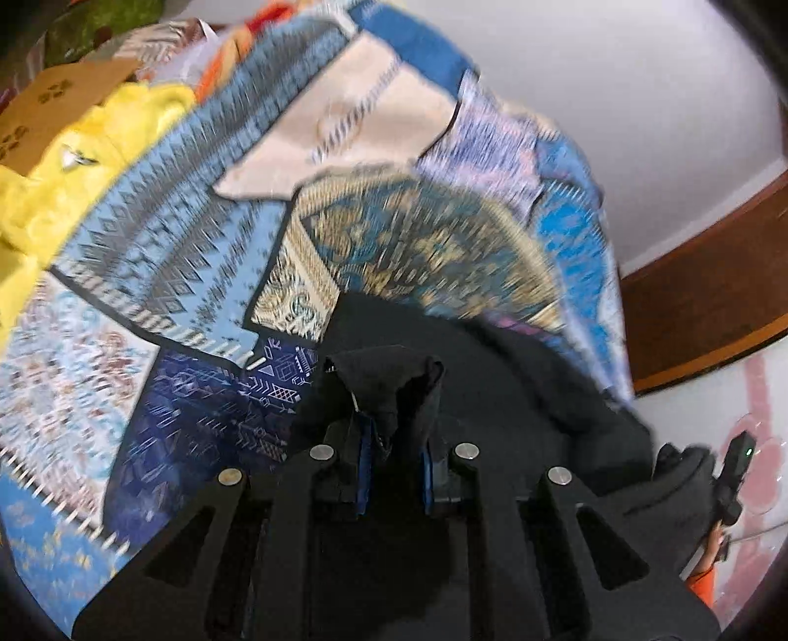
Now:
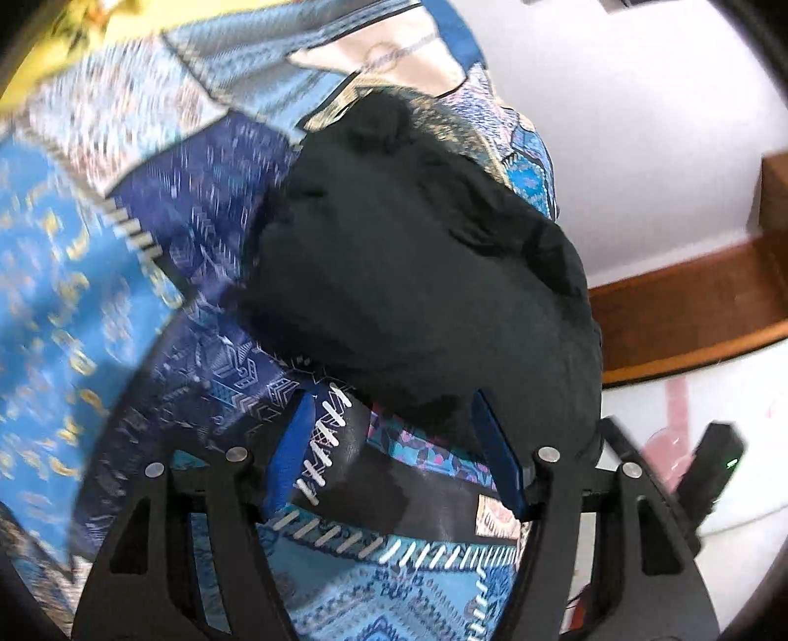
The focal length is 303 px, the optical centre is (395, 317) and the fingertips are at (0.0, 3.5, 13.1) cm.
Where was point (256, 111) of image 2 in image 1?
[188, 324]
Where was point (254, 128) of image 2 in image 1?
[190, 366]
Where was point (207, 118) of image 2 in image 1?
[140, 373]
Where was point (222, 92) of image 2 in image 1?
[144, 317]
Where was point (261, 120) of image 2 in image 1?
[197, 342]
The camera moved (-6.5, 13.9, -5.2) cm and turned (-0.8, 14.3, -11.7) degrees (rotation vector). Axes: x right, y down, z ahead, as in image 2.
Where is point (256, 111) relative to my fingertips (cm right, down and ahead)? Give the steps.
Same point in image 1: (188, 324)
Lens distortion: large, but it mostly cancels out here
Corrected for the turn = (188, 324) rotated by (0.8, -14.3, 11.7) degrees = (56, 259)
Disparity in x = 56 - 256 = -200 px
Pixels from centre = 56 - 395 = -339 px
Depth = (focal length * move right - pixels from centre * move ahead) / disparity = (303 * (-6.5) - (-339) * (-5.2)) / (-200) = (-1969.5 - 1762.8) / (-200) = -3732.3 / (-200) = 18.7 cm
Right of the camera: about -11.5 cm
Down from the camera: about -17.0 cm
From the fingertips = (right, down, depth) - fingertips = (-11.5, -17.0, 18.7) - (0.0, 3.5, 13.1) = (-11.5, -20.5, 5.6) cm
Between the fingers? no
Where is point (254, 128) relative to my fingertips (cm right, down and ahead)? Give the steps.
Same point in image 1: (190, 366)
Lens distortion: large, but it mostly cancels out here
Corrected for the turn = (190, 366) rotated by (0.8, -14.3, 11.7) degrees = (47, 311)
Disparity in x = 47 - 254 = -207 px
Pixels from centre = 47 - 395 = -348 px
Depth = (focal length * move right - pixels from centre * move ahead) / disparity = (303 * (-6.5) - (-348) * (-5.2)) / (-207) = (-1969.5 - 1809.6) / (-207) = -3779.1 / (-207) = 18.3 cm
Right of the camera: about -10.9 cm
Down from the camera: about -14.6 cm
From the fingertips = (right, down, depth) - fingertips = (-10.9, -14.6, 18.3) - (0.0, 3.5, 13.1) = (-10.9, -18.1, 5.2) cm
Between the fingers? no
